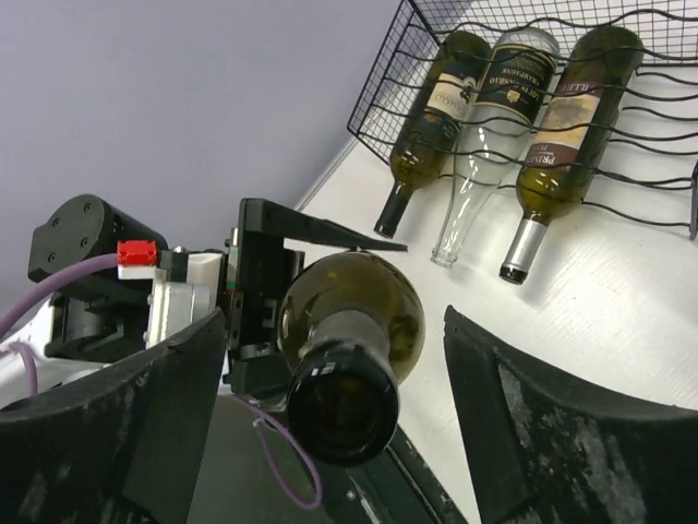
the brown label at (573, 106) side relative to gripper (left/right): right
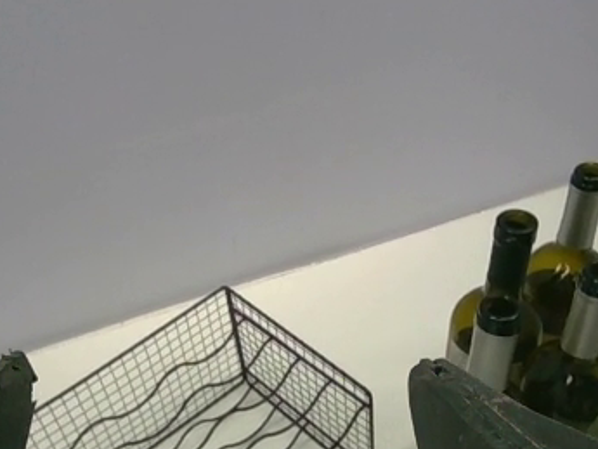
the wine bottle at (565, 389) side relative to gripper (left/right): right
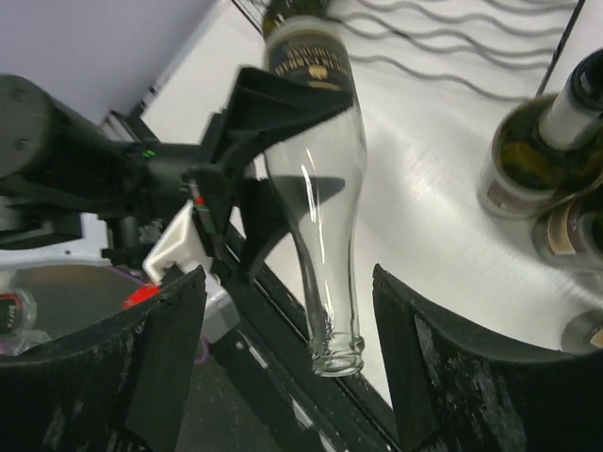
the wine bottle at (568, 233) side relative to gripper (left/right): right
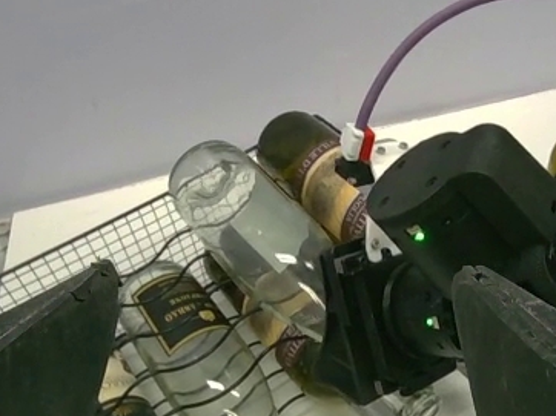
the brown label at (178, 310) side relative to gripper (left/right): left
